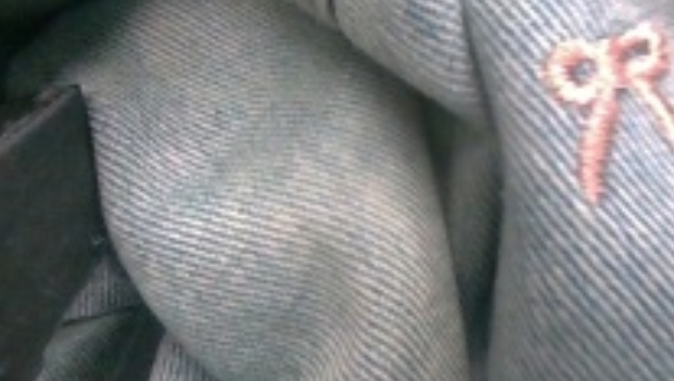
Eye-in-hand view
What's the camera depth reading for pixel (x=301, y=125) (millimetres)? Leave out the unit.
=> 88
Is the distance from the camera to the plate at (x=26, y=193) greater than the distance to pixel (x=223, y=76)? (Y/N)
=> Not in this picture
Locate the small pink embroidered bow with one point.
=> (x=607, y=99)
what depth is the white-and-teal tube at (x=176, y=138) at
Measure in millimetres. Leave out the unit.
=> White-and-teal tube not found
